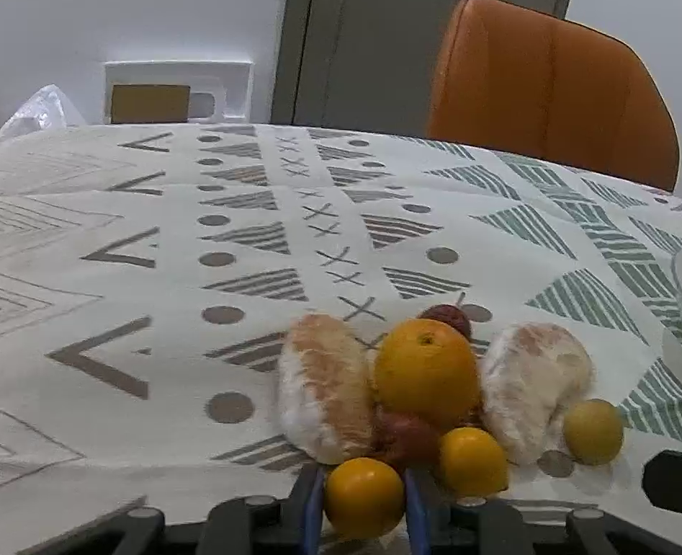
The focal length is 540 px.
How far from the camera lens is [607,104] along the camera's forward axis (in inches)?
30.18

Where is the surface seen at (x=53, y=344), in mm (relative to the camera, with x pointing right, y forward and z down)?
(-121, 200, 24)

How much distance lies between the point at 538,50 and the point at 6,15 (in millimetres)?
1510

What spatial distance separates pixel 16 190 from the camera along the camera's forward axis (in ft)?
1.04

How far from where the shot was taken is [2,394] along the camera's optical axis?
6.88 inches

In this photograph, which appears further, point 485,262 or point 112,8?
point 112,8

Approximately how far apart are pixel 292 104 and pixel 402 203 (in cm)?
138.7

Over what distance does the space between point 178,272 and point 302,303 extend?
0.212 feet

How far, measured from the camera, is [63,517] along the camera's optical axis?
0.464ft

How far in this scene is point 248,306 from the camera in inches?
9.34

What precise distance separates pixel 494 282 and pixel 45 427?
0.770ft

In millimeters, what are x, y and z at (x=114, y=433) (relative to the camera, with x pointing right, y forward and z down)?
(-81, 173, 53)

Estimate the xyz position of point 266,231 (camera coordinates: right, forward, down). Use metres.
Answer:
(-0.042, 0.299, -0.026)

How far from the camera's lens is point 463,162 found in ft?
1.51

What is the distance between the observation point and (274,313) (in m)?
0.23

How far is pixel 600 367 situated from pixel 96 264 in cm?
26.1

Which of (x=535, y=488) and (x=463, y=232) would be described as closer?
(x=535, y=488)

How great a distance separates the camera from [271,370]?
211 millimetres

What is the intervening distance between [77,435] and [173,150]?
274mm

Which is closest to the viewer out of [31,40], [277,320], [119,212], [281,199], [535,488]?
[535,488]

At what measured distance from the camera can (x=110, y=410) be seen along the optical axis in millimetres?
180

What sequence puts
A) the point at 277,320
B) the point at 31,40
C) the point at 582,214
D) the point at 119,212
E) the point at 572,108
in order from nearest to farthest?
the point at 277,320 → the point at 119,212 → the point at 582,214 → the point at 572,108 → the point at 31,40

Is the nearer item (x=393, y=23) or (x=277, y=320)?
(x=277, y=320)
